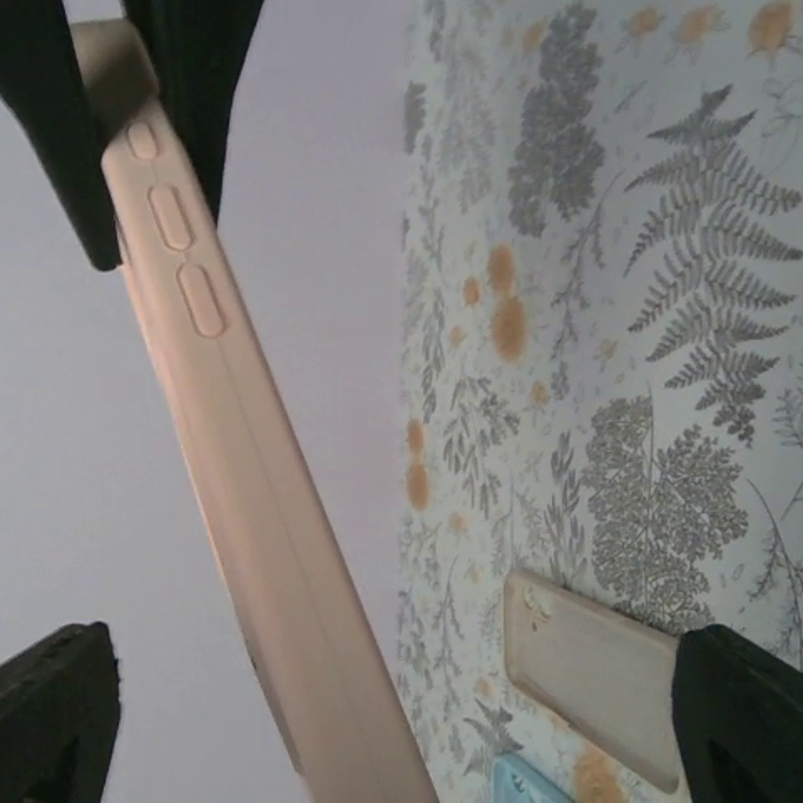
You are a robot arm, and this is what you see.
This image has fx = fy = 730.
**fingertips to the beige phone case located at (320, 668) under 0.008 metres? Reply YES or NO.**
NO

